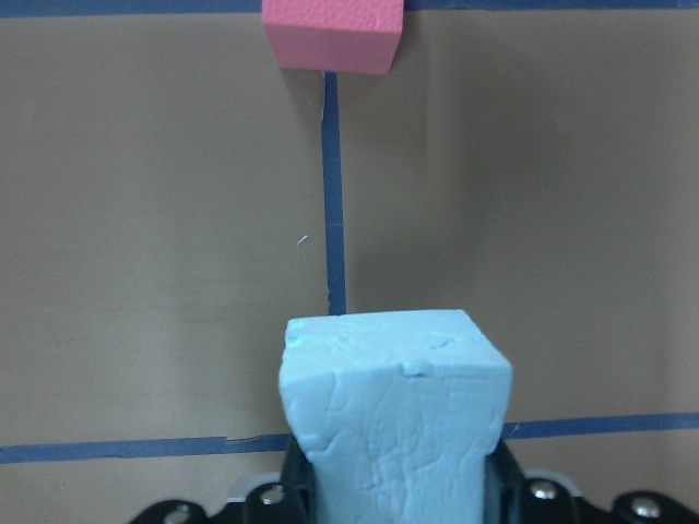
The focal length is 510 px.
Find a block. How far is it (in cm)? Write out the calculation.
Pixel: (394, 397)
Edges: (286, 417), (502, 417)
Apparent size = 502 - 286 = 216 px
Real size ~ 6.0 cm
Distance = focal length * real size / apparent size = 510 * 6.0 / 216 = 14.2 cm
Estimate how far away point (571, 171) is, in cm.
28.8
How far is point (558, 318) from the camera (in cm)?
29.6
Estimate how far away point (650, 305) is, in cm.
29.8
